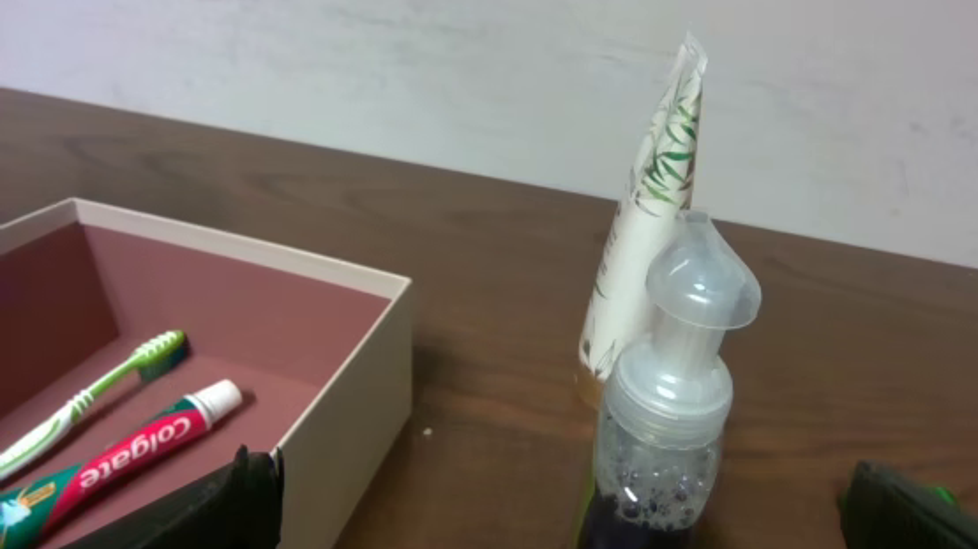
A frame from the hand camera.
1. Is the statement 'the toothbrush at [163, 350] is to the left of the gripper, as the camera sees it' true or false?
True.
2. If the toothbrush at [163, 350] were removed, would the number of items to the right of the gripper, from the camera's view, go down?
No.
